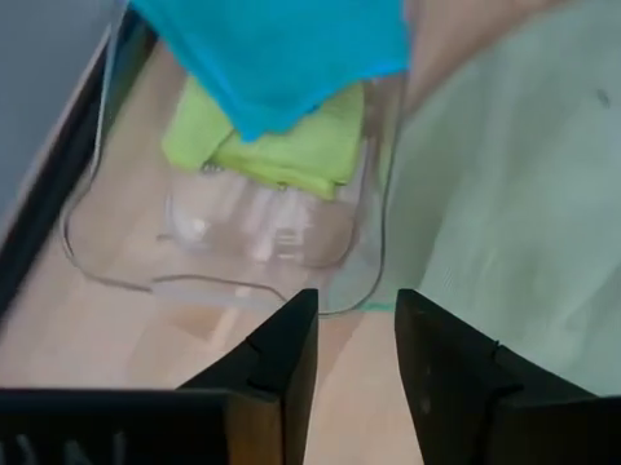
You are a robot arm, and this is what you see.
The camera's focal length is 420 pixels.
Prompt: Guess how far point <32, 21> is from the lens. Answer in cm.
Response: 30.6 centimetres.

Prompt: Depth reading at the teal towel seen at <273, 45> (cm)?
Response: 24.8 centimetres.

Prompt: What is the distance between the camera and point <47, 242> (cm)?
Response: 32.1 centimetres.

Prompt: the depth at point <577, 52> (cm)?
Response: 30.2 centimetres.

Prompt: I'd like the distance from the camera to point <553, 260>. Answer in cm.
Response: 31.0 centimetres.

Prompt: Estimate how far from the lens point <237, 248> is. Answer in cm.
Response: 31.8 centimetres.

